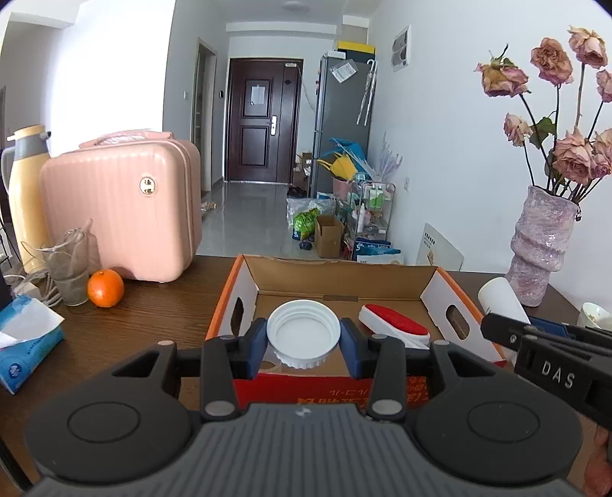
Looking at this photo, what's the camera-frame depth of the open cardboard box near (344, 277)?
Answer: The depth is 45.4 cm.
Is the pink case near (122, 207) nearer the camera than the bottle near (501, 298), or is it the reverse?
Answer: The bottle is closest.
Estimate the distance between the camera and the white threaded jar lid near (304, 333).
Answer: Approximately 14.3 cm.
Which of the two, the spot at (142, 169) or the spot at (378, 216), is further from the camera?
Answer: The spot at (378, 216), it's more distant.
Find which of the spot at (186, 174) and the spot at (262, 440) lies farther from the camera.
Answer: I'd go with the spot at (186, 174).
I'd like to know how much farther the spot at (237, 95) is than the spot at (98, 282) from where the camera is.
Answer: 369.4 cm.
